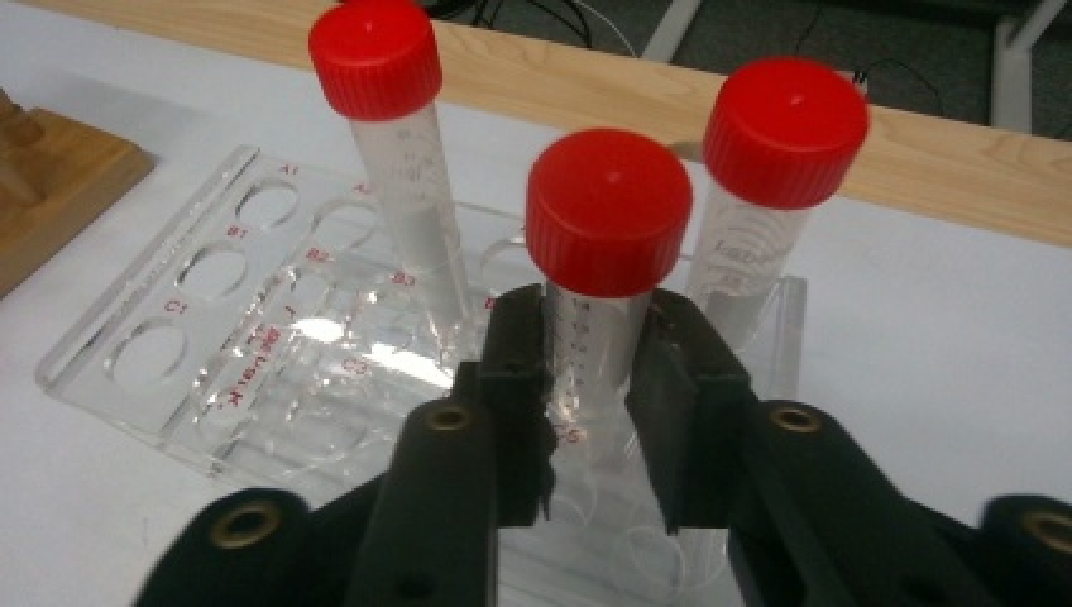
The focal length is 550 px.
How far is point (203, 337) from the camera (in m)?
0.13
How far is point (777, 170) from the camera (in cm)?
7.3
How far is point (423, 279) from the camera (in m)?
0.13
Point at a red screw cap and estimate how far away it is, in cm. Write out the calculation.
Location: (608, 208)
Opposite edges: (600, 297), (616, 130)
Apparent span = √((616 − 600)² + (297 − 130)²) = 168 px
True span ≈ 1.8 cm
Depth = focal length × true span ÷ apparent span = 550 × 1.8 ÷ 168 = 5.9 cm
